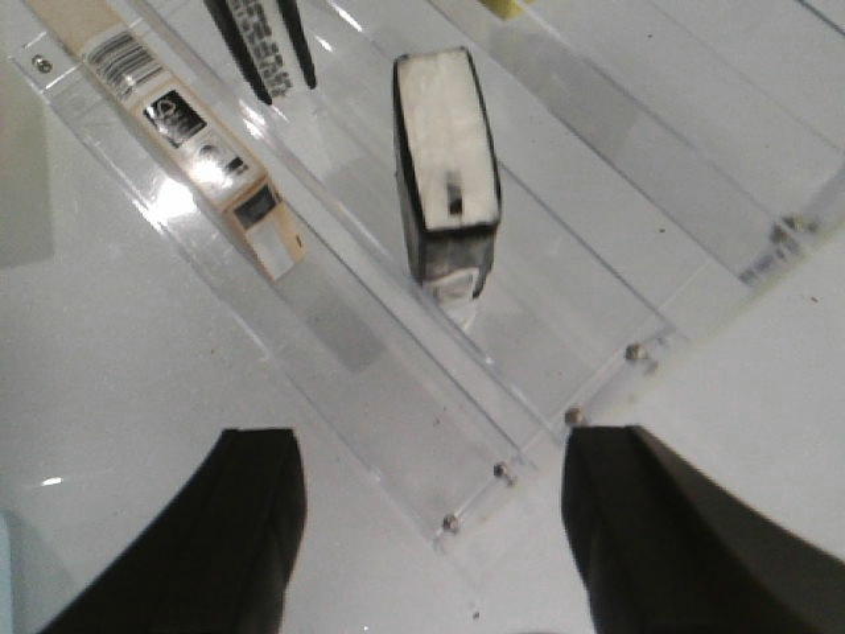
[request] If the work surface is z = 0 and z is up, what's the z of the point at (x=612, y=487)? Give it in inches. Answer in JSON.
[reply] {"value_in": 8.3}
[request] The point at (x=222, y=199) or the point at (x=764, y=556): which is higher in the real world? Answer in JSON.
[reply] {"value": "point at (x=764, y=556)"}
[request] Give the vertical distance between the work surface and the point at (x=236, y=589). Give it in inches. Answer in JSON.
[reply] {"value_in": 9.0}
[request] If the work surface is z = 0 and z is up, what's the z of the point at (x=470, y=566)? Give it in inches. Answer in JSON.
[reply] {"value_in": 0.0}
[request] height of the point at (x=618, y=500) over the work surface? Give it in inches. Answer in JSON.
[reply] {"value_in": 8.4}
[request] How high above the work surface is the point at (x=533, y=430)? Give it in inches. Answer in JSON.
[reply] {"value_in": 0.0}
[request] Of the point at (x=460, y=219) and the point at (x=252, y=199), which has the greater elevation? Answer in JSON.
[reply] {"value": "point at (x=460, y=219)"}
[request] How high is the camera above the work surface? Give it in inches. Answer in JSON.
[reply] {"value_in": 12.2}
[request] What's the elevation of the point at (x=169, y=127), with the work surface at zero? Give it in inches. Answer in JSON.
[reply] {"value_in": 3.6}
